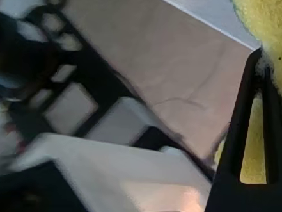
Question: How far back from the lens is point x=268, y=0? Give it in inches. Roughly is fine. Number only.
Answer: 4

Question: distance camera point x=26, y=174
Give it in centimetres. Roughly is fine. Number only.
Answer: 27

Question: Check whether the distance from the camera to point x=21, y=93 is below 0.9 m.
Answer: Yes.

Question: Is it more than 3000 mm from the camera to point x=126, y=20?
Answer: No.

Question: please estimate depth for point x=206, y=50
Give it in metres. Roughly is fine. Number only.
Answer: 1.52

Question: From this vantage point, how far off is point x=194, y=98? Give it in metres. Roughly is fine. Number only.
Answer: 1.57

